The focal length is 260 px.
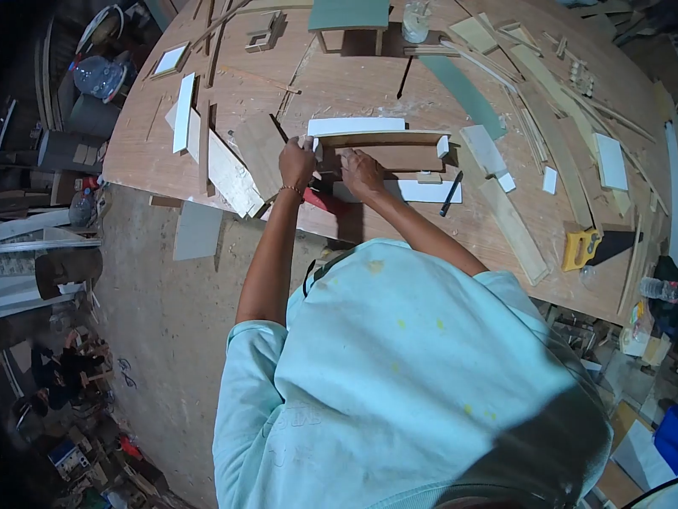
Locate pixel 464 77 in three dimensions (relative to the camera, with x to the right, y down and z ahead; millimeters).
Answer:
(282, -427, 459)

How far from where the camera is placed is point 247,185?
1.766ft

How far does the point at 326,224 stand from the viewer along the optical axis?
53.4 cm

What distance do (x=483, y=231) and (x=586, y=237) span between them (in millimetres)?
305

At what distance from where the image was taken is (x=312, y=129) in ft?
1.651

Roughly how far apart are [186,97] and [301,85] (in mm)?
350

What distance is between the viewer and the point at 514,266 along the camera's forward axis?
47.3 centimetres

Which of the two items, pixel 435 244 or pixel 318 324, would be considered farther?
pixel 435 244

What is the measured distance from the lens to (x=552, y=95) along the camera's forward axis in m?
0.404

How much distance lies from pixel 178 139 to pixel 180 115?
79 mm

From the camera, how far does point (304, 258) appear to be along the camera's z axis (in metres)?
1.296

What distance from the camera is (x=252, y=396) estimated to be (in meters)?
0.211

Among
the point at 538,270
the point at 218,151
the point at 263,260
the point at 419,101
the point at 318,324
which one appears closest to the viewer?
the point at 318,324

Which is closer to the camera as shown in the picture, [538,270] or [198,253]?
[538,270]

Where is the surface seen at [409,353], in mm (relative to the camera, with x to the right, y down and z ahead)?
(59, 85, 206)

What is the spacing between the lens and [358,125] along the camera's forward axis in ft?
1.604

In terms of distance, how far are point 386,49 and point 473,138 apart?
0.315m

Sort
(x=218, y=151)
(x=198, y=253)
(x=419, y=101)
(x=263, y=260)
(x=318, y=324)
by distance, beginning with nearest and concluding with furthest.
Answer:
1. (x=318, y=324)
2. (x=263, y=260)
3. (x=419, y=101)
4. (x=218, y=151)
5. (x=198, y=253)

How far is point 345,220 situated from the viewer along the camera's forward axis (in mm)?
523

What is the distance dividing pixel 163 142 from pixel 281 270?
2.091 feet

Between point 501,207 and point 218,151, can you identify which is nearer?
point 501,207

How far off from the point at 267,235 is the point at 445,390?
0.290 meters

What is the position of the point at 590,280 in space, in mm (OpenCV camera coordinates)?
(642, 61, 434)
